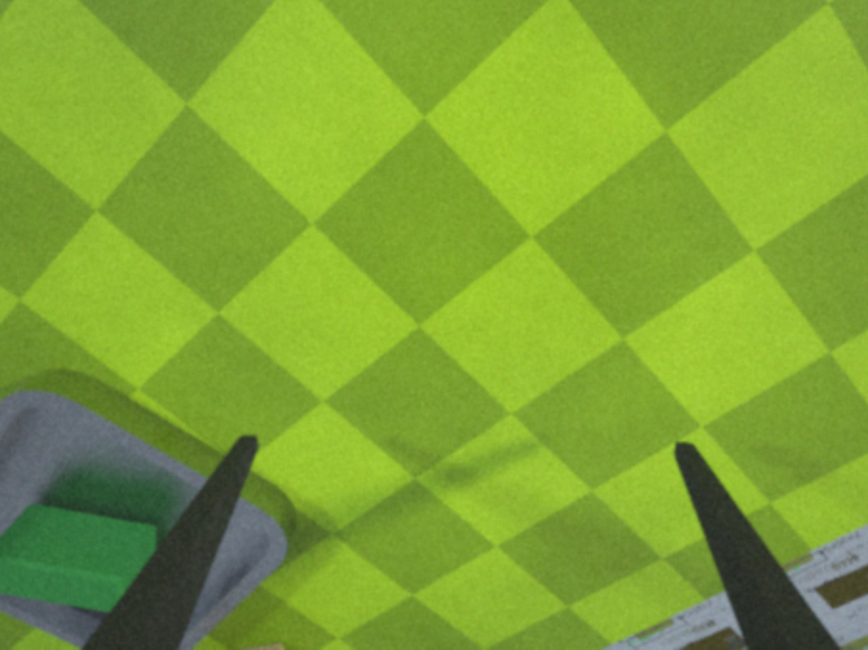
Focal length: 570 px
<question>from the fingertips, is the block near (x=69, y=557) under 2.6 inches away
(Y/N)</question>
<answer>N.</answer>
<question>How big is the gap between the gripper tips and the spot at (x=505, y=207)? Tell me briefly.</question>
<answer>The spot at (x=505, y=207) is 2.3 inches away.</answer>
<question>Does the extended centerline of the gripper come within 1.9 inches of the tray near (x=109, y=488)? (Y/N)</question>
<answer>N.</answer>
